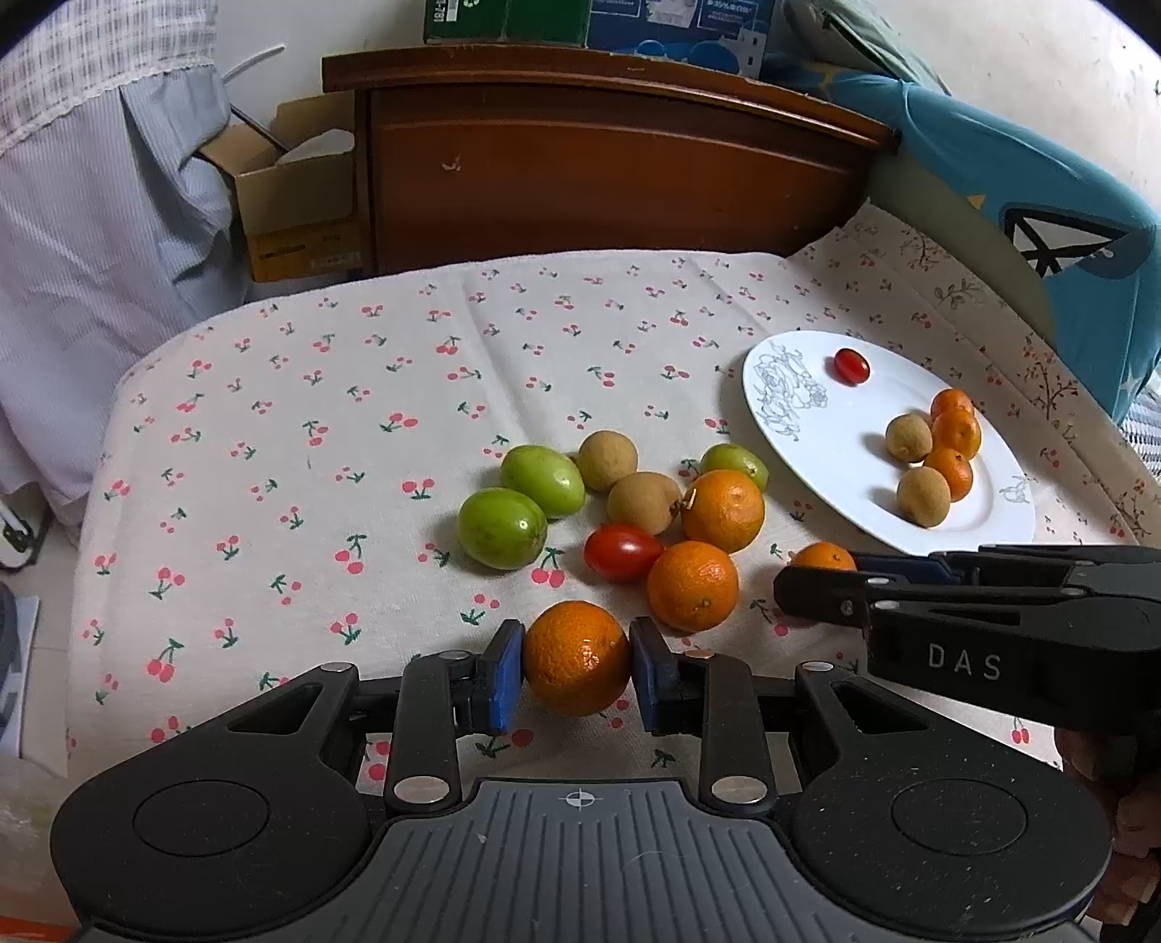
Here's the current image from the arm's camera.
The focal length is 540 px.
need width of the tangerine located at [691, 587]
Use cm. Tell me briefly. Width-wise, the tangerine located at [691, 587] comes in at 3.2 cm.
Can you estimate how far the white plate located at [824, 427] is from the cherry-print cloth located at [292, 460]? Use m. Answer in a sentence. The Euclidean distance from the cherry-print cloth located at [292, 460] to the white plate located at [824, 427] measures 0.275 m.
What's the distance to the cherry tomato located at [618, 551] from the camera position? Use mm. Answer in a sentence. The cherry tomato located at [618, 551] sits 193 mm from the camera.
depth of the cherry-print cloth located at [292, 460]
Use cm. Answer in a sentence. The z-distance from the camera to the cherry-print cloth located at [292, 460] is 22.3 cm.
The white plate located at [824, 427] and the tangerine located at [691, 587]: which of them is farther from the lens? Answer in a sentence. Comparing the tangerine located at [691, 587] and the white plate located at [824, 427], the more distant object is the white plate.
